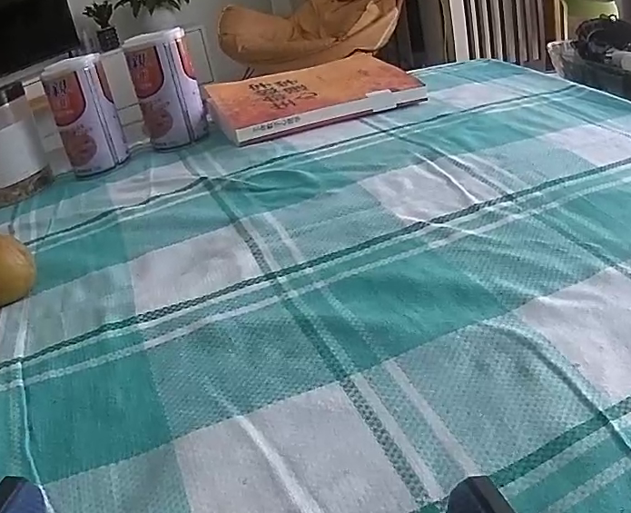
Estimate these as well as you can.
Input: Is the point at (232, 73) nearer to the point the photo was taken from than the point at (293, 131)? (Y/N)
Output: N
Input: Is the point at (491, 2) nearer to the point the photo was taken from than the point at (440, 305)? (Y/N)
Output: N
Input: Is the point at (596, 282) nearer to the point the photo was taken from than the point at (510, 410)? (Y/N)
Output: N
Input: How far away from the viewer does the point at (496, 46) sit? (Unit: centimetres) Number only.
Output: 213.2
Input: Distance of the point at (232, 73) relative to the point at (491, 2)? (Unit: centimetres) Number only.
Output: 142.9
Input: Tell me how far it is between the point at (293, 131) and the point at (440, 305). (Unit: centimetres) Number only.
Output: 30.0
